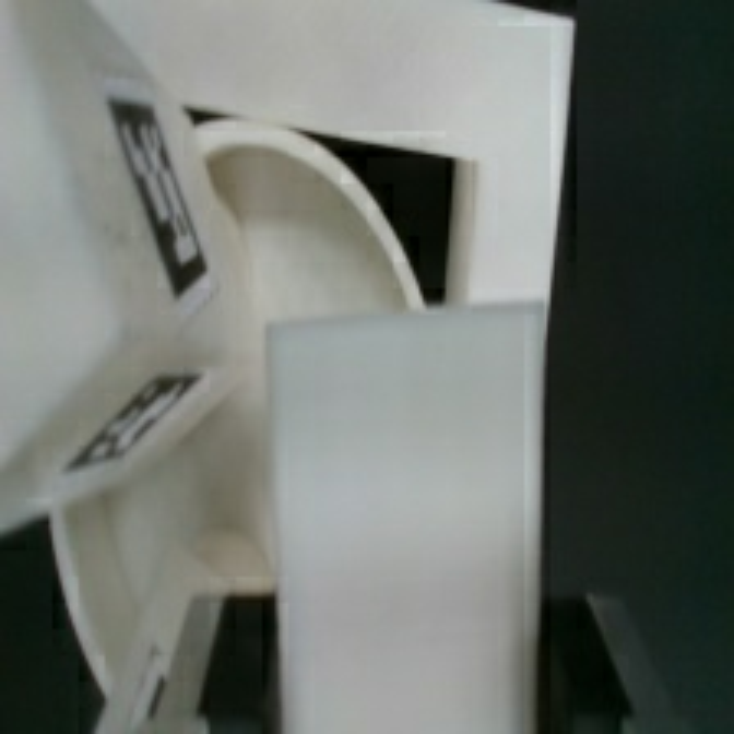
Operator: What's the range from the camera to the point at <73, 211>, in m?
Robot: It's roughly 0.069 metres from the lens.
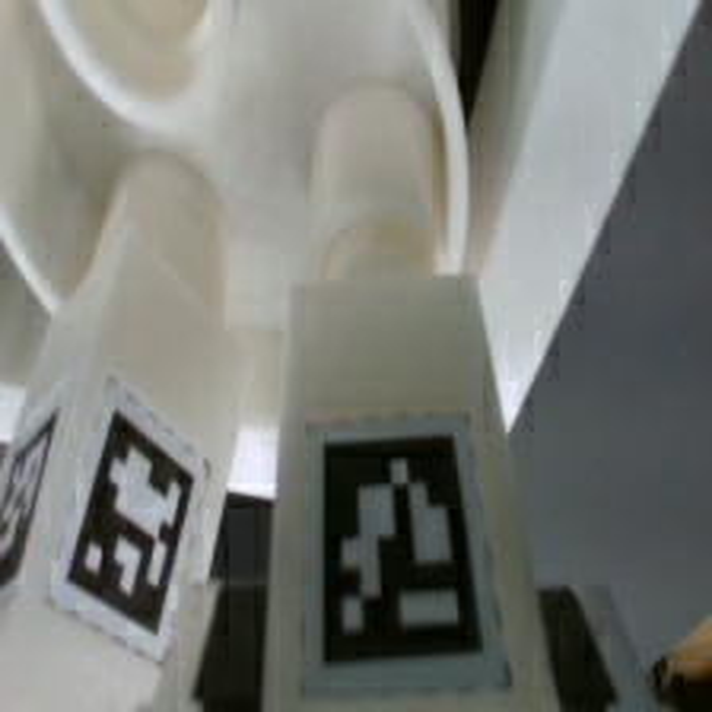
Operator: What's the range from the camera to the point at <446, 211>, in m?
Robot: It's roughly 0.109 metres from the lens.
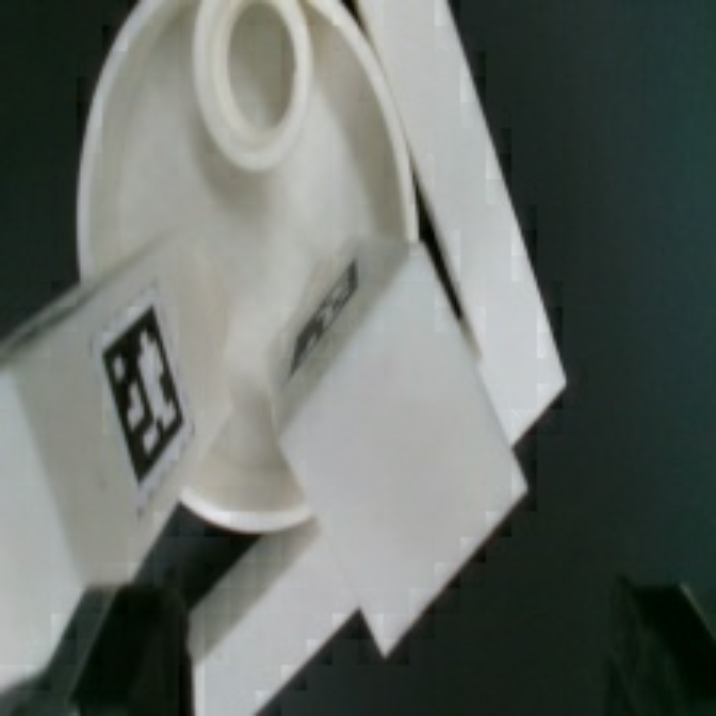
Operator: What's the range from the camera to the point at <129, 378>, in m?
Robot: It's roughly 0.123 metres from the lens.
